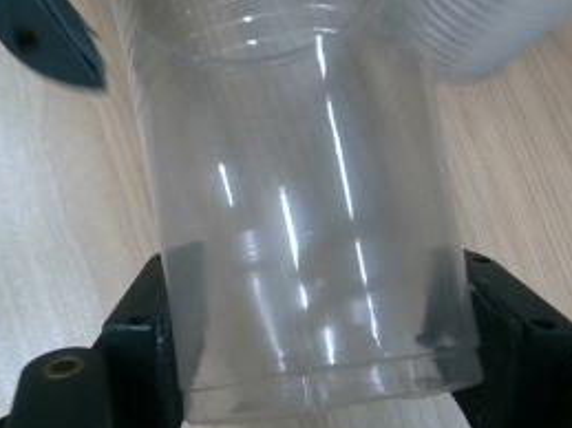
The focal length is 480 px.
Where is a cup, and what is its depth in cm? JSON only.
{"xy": [319, 301], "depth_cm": 7.2}
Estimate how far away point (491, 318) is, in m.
0.078
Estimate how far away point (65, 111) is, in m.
0.181
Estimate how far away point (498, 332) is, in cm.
7.6
